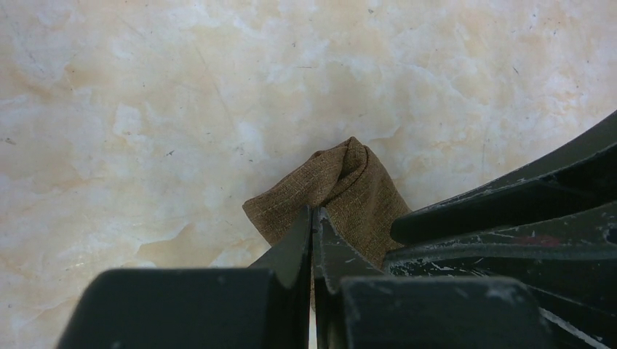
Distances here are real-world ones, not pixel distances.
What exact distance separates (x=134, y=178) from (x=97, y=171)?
1.8 cm

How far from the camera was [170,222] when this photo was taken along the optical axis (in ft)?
0.562

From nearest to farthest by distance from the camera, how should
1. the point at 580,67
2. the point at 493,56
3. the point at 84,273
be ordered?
the point at 84,273 → the point at 493,56 → the point at 580,67

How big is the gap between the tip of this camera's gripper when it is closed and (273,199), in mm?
25

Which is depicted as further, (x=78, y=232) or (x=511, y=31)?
(x=511, y=31)

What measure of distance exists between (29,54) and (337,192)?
0.575ft

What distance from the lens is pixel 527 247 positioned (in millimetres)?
90

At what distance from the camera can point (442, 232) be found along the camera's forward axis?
0.136 m

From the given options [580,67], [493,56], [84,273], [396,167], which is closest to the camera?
[84,273]

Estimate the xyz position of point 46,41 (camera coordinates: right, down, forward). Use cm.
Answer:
(-14.1, -7.0, 16.4)

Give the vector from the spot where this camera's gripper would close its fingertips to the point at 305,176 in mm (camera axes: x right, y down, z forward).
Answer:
(-4, -18, 11)

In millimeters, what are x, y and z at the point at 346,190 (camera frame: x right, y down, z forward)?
(18, 9, 170)

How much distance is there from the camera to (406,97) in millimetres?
220

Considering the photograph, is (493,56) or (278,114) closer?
(278,114)

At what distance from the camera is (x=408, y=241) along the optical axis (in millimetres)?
146

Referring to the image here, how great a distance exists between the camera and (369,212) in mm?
178

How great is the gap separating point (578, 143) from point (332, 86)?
134 millimetres

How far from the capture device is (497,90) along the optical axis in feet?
0.796

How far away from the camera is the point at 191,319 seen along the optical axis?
0.030 meters

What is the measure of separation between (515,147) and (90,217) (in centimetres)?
28.7

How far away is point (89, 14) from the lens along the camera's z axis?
0.561ft

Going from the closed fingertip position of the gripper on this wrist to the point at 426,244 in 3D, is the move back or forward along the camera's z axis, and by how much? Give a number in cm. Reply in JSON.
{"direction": "back", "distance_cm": 2.7}

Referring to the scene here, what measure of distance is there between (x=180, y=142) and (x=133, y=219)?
0.048m

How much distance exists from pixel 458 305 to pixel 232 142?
6.65 inches

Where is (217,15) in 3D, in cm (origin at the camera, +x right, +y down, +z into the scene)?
(-5.8, -9.7, 19.0)

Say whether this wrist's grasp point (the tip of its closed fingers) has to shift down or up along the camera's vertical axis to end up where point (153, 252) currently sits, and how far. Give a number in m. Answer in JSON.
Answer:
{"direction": "down", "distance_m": 0.023}

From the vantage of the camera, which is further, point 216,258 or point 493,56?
point 493,56
